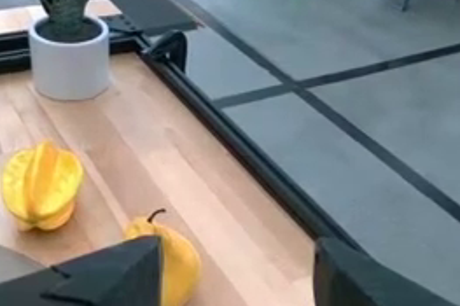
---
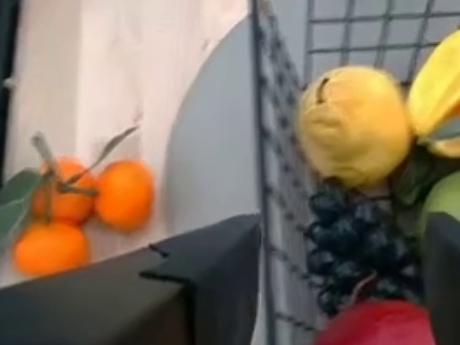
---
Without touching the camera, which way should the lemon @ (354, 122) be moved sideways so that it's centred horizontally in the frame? Left.
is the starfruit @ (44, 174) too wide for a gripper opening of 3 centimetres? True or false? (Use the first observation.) True.
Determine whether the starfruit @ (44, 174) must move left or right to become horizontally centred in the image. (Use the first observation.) Right.
